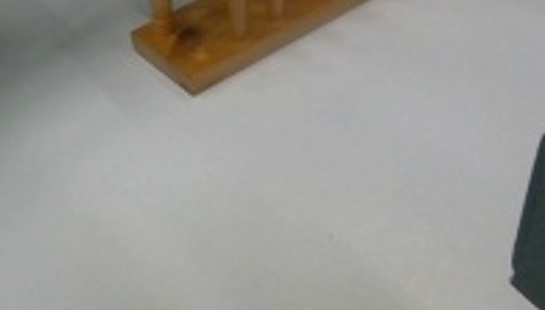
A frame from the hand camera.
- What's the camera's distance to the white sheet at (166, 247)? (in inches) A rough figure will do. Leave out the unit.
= 11
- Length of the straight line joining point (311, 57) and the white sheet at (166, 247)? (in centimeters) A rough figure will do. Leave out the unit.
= 16
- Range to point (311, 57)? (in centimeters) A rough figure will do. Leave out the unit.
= 38
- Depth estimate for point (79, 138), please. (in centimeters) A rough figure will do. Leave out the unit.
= 33
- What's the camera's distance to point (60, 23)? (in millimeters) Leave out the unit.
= 419
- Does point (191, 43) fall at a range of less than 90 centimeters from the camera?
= Yes.
